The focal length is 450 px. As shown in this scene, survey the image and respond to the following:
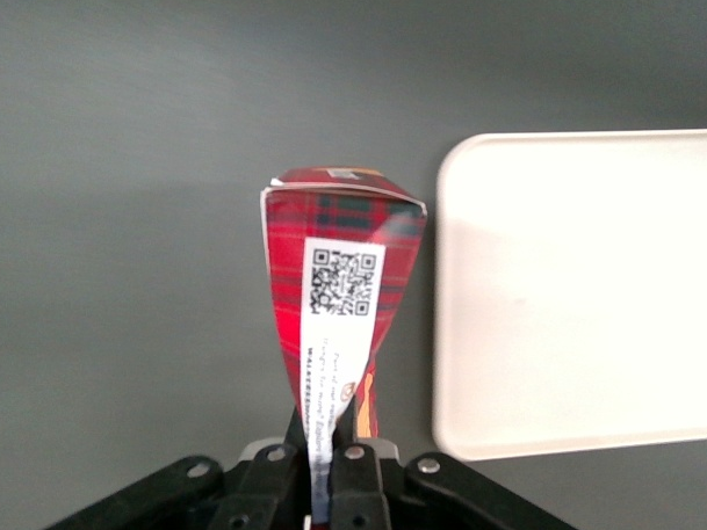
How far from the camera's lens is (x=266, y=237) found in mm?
117

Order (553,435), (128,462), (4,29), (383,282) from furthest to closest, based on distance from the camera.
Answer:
(553,435) > (128,462) > (4,29) > (383,282)

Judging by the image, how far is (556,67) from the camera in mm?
319

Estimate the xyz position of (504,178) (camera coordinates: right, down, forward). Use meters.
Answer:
(0.111, -0.064, 0.332)

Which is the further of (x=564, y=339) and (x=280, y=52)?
(x=564, y=339)

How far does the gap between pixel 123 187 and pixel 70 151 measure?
4.0 centimetres

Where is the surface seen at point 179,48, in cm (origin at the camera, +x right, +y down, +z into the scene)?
(-11.4, -14.2, 29.4)

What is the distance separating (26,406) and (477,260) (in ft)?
1.186

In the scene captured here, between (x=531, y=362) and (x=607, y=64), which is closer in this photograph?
(x=607, y=64)

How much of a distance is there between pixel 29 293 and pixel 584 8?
440mm

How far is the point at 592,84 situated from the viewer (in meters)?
0.323

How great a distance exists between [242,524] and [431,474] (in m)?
0.044

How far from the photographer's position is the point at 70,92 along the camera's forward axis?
0.964 ft

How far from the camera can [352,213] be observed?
0.110 m

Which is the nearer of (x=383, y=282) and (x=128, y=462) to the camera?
(x=383, y=282)

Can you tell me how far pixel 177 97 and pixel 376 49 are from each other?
0.138 metres

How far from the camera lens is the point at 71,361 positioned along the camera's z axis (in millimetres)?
335

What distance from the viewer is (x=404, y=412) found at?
14.64 inches

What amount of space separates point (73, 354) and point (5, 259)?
8.1 centimetres

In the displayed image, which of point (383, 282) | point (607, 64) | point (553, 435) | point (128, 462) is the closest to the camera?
point (383, 282)

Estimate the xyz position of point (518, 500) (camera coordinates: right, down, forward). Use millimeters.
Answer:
(35, 50, 95)

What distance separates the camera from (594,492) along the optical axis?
0.410 metres

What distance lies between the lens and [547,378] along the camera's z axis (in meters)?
0.375
